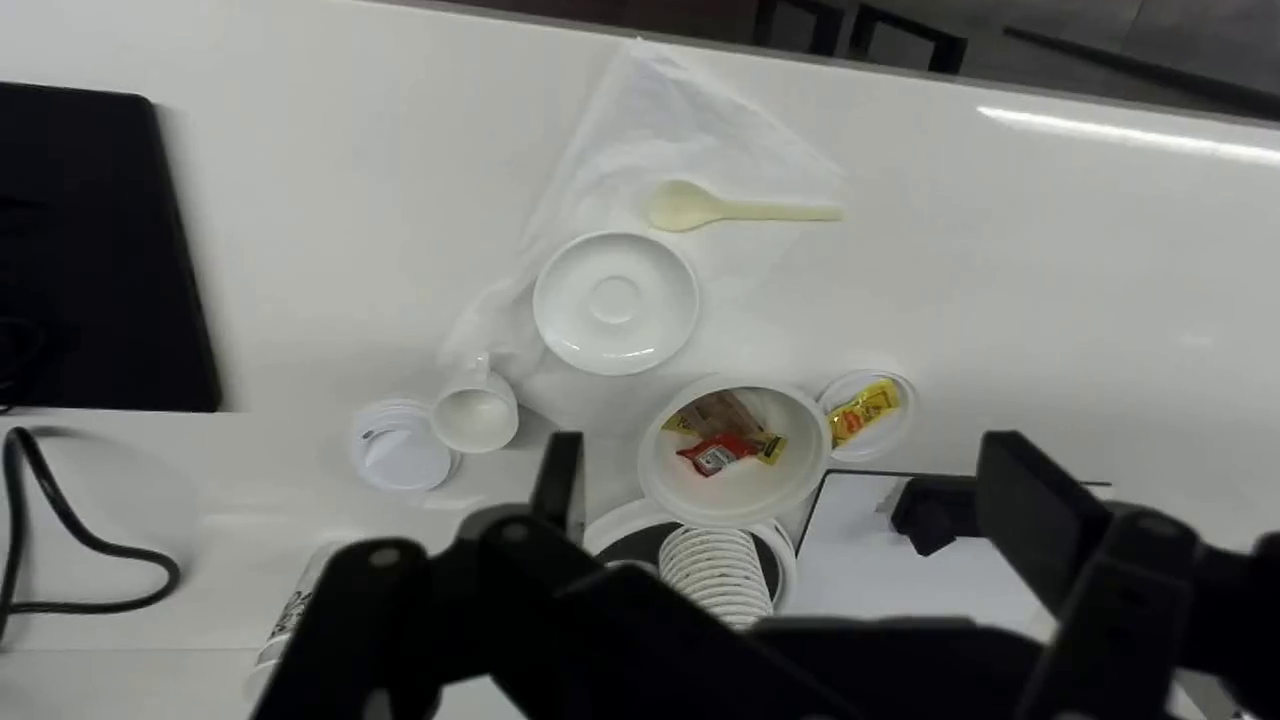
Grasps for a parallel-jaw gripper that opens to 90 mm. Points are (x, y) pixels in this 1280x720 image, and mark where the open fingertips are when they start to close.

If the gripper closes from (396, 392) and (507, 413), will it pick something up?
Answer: No

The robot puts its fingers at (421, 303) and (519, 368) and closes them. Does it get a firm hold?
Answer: No

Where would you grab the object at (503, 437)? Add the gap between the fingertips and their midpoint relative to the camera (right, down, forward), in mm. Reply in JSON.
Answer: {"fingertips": [[423, 387], [533, 405]], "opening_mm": 83, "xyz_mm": [-125, 26, 560]}

